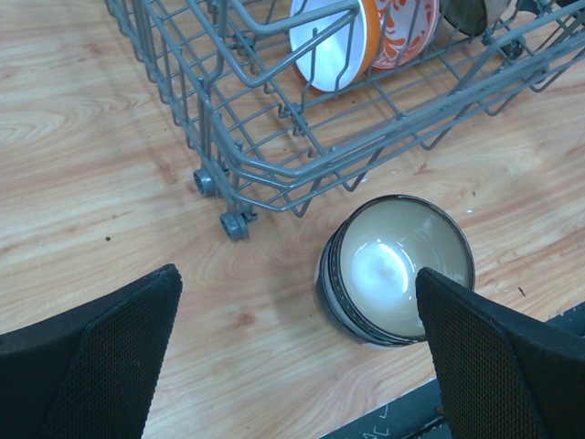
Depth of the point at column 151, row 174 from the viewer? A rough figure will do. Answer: It's roughly 0.40 meters from the lens.
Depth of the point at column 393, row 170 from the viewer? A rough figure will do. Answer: It's roughly 0.45 meters from the lens.
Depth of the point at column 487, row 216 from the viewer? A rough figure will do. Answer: It's roughly 0.44 meters from the lens.
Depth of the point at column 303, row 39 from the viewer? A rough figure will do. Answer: It's roughly 0.45 meters from the lens.
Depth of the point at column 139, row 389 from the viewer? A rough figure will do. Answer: It's roughly 0.11 meters from the lens.
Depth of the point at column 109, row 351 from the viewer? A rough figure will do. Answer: It's roughly 0.10 meters from the lens.
